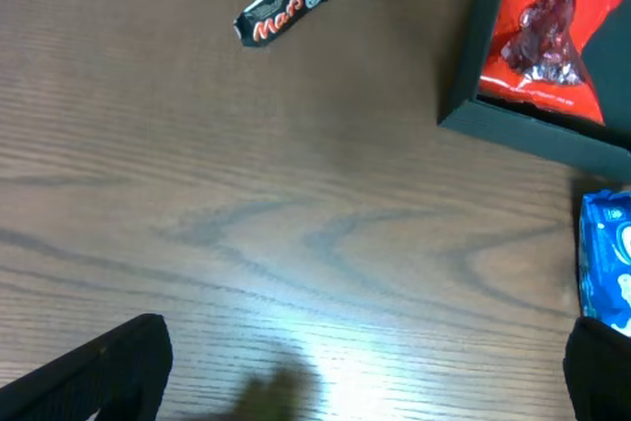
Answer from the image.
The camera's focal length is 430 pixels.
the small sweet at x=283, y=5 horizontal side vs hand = left
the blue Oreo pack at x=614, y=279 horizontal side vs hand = right
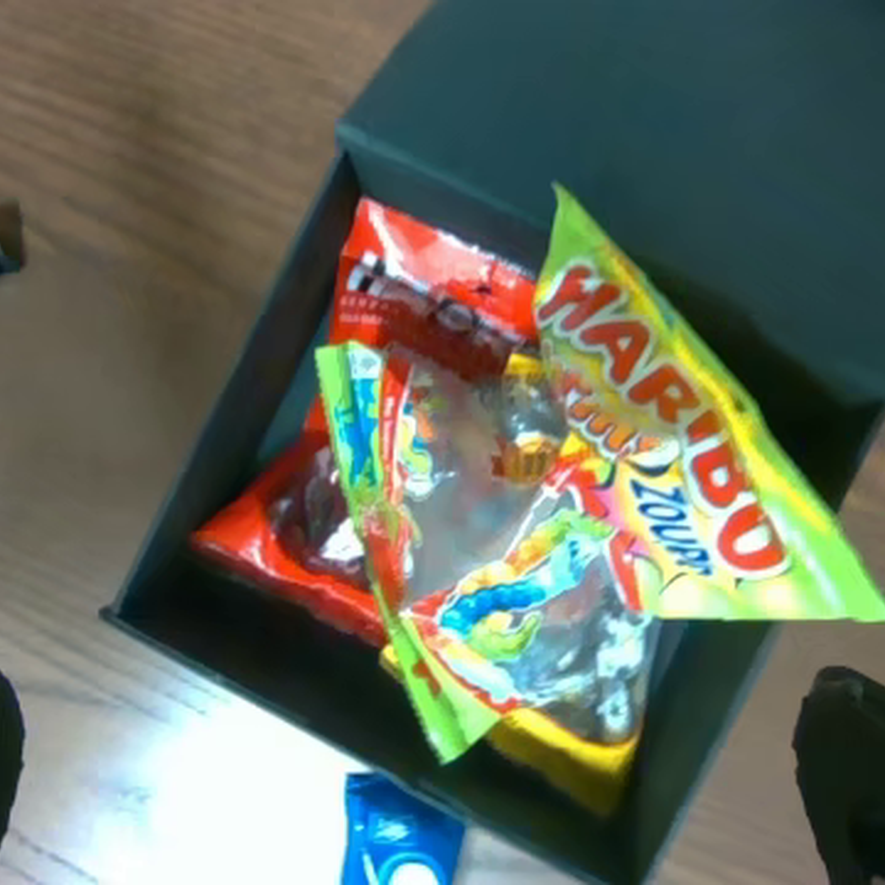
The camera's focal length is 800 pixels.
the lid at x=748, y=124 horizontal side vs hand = right
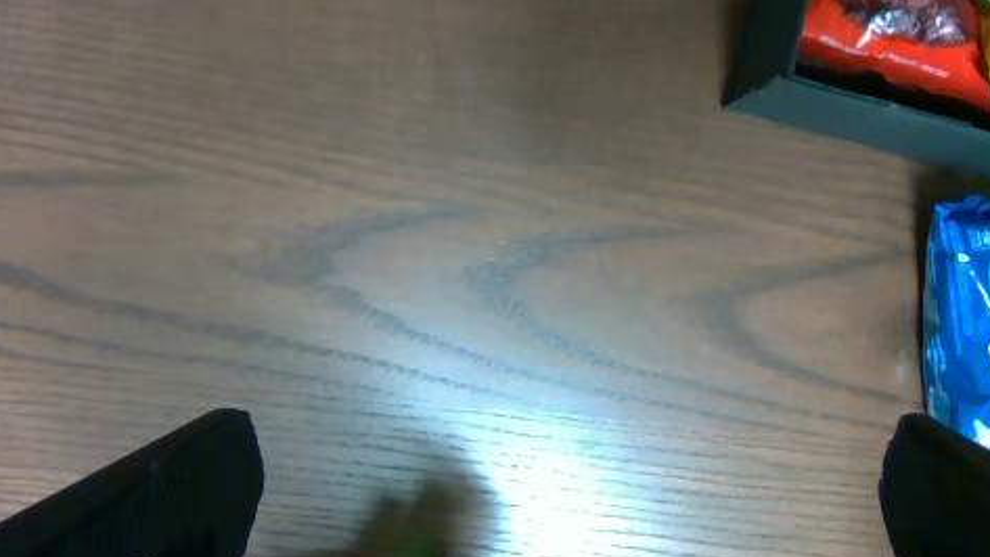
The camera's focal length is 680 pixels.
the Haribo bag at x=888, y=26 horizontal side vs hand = right
